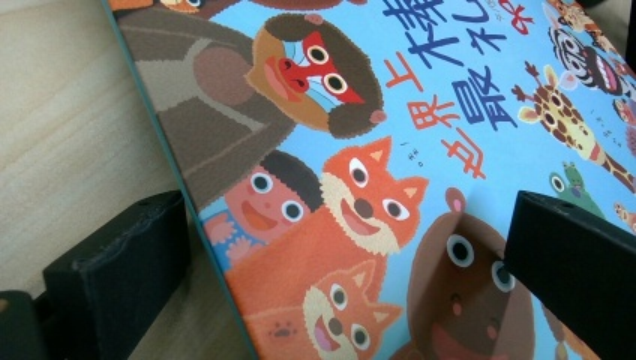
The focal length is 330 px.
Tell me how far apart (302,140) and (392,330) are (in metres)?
0.05

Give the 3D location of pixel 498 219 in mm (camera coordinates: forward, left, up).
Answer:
(103, -58, -13)

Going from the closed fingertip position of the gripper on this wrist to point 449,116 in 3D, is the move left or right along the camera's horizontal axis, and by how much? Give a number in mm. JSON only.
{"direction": "right", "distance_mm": 36}

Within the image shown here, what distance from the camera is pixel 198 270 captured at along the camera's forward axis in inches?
3.88

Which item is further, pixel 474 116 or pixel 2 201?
pixel 474 116

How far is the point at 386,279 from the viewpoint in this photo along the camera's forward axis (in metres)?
0.08

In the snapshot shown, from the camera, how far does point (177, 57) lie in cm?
8.4

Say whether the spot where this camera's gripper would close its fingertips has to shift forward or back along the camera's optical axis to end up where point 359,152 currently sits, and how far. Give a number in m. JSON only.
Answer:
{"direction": "back", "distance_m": 0.021}

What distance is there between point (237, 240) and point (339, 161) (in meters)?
0.04

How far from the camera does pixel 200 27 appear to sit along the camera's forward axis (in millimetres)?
89

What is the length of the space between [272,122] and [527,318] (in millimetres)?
92

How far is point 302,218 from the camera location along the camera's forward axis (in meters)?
0.08

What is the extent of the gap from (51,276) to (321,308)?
0.166ft

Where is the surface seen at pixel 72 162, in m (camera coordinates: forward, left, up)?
(0.096, 0.073, 0.005)

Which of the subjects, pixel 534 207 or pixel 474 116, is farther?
pixel 474 116

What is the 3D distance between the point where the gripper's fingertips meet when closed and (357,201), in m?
0.03

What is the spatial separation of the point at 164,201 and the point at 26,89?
0.07 m

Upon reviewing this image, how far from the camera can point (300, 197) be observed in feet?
0.27

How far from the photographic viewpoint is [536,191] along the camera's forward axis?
0.387 feet

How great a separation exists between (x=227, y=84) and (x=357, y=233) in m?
0.05

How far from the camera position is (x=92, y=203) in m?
0.09

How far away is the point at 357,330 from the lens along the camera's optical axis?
0.08 meters

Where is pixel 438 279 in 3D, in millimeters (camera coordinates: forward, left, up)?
(88, -33, -27)

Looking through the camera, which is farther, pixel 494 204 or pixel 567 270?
pixel 494 204

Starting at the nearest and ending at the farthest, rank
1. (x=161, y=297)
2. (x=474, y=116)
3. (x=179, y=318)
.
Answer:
(x=161, y=297) → (x=179, y=318) → (x=474, y=116)

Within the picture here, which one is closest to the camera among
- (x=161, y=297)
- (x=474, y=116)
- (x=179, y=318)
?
(x=161, y=297)

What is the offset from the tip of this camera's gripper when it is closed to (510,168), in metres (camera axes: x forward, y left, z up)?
(0.003, -0.060, 0.012)
